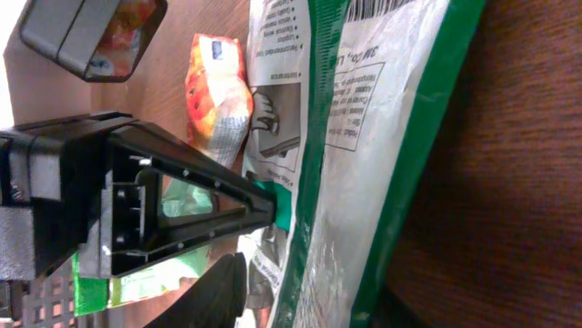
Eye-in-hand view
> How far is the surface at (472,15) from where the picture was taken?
Maybe 6.4 cm.
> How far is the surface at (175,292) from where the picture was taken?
Maybe 30.1 cm.
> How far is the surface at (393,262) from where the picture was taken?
Maybe 10.7 cm.
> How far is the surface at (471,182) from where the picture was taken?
Maybe 8.7 cm.
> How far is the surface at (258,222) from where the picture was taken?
Maybe 14.8 cm.
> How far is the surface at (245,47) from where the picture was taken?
Maybe 18.9 cm.
